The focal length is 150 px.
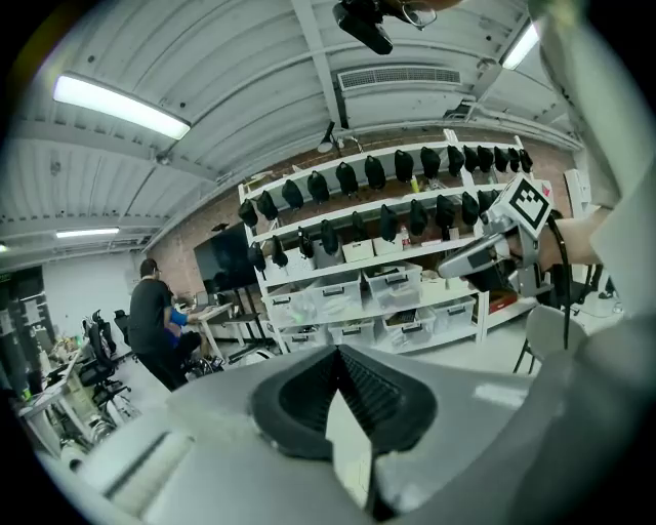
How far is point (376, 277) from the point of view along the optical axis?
107.8 centimetres

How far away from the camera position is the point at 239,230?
1.506 metres

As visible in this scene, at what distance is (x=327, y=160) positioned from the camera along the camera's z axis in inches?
65.09

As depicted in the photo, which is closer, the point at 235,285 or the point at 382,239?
the point at 382,239

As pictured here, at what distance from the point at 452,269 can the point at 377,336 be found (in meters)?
1.471

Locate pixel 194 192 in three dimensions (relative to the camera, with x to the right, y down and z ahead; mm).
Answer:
(-2398, -1290, 2032)

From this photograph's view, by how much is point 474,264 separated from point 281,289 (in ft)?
5.191

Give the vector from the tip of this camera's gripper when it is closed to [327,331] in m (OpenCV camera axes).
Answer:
(-0.045, 0.602, 1.352)

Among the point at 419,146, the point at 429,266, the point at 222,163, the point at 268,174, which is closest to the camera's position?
the point at 419,146

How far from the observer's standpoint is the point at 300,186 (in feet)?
4.232

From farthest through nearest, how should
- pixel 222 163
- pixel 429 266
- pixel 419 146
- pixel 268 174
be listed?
pixel 222 163, pixel 429 266, pixel 268 174, pixel 419 146

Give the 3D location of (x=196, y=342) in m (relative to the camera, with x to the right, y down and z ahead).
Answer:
(-1.776, 1.020, 1.526)

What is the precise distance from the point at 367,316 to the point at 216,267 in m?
1.823

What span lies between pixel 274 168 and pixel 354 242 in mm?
1570

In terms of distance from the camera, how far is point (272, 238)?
1.231m

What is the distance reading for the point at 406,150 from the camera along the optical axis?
0.975 metres

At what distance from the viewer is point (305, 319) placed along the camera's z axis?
1.271 metres

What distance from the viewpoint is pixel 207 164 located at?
5.454 ft

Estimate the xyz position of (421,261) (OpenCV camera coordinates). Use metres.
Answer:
(1.026, -0.043, 1.607)

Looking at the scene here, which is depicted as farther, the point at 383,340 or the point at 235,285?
the point at 235,285

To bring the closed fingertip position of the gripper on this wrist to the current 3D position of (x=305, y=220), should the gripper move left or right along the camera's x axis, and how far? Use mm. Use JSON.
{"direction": "left", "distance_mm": 208}

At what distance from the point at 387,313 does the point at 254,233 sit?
138.3 centimetres

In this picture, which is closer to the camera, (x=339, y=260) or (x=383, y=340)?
(x=339, y=260)

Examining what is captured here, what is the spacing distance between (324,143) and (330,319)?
1.579 metres

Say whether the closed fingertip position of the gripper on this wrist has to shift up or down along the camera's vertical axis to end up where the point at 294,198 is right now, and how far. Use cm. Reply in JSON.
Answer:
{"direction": "up", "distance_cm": 57.7}

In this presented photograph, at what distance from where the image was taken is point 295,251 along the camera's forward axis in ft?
4.080

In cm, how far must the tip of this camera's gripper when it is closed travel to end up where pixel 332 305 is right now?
115.5
